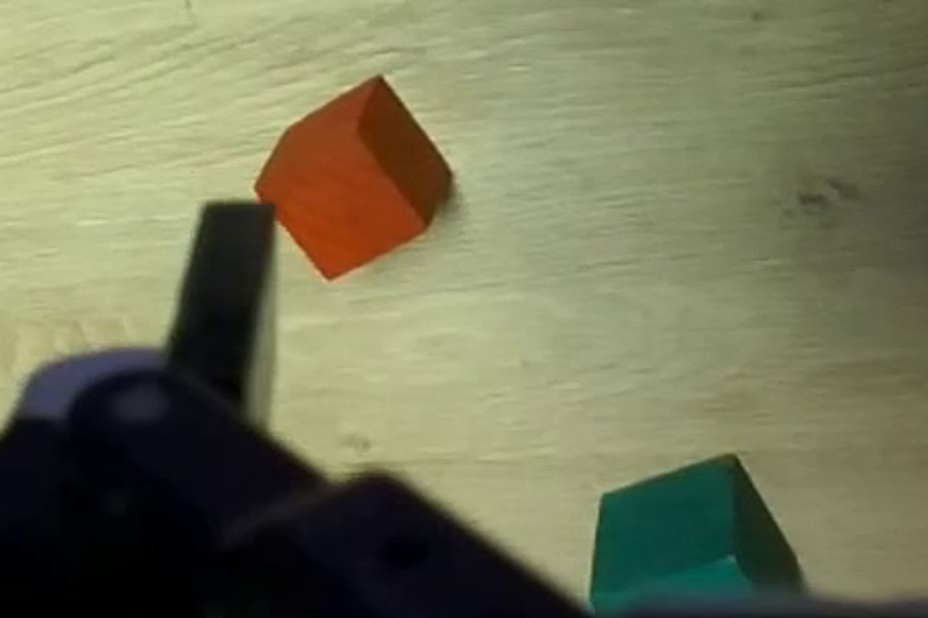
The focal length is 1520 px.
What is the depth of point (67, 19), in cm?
48.0
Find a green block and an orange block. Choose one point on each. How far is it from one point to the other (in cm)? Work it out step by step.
Green block: at (693, 532), depth ≈ 48.1 cm
Orange block: at (348, 180), depth ≈ 44.3 cm
Offset across the image ≈ 15.7 cm
Depth offset = 48.1 - 44.3 = 3.8 cm
Total distance = √(offset across the image² + depth offset²) = √(15.7² + 3.8²) = 16.2 cm
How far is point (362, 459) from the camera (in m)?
0.535
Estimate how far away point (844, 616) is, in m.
0.097
